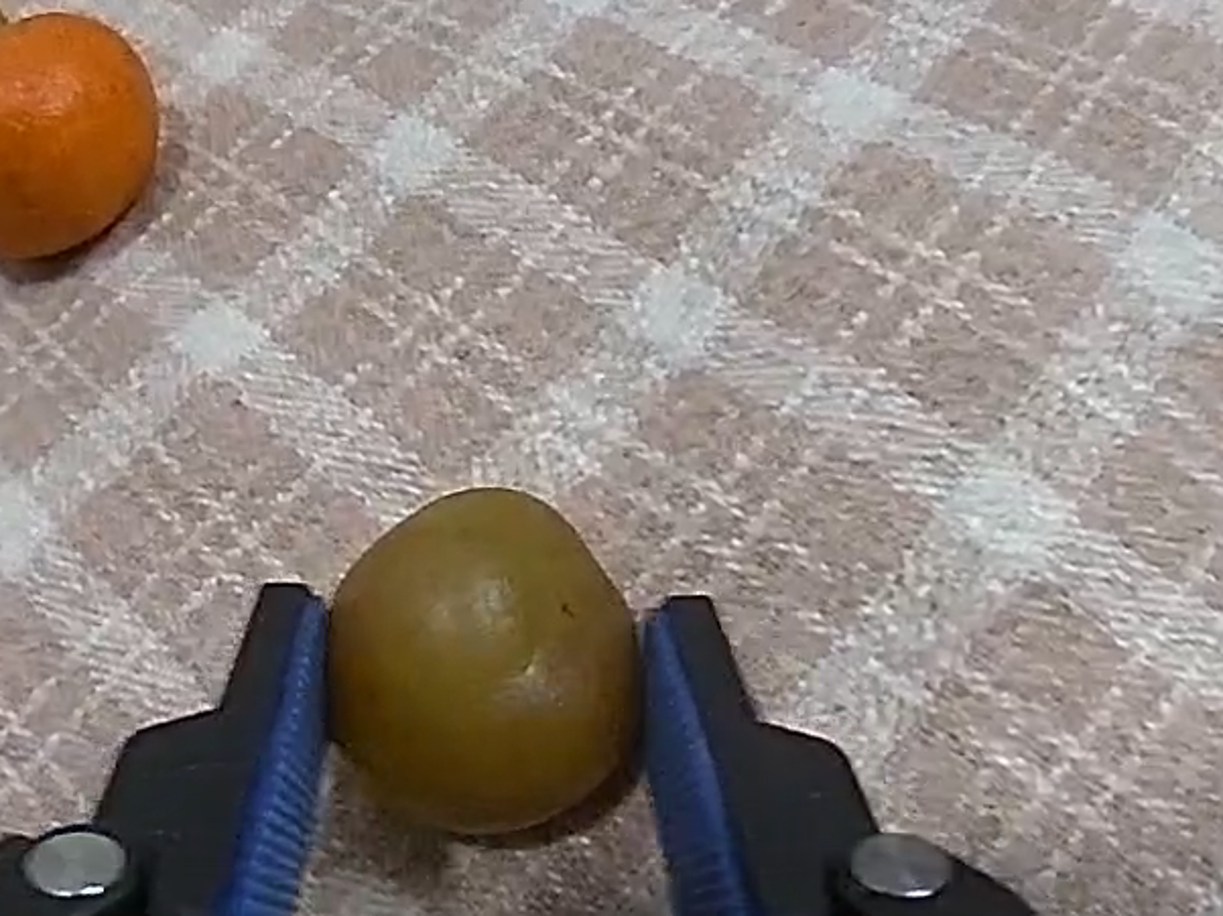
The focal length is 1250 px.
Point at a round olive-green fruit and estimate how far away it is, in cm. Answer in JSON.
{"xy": [488, 661], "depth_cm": 11.0}
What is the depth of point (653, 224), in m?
0.158
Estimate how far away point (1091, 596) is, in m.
0.115
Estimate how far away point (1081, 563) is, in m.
0.118
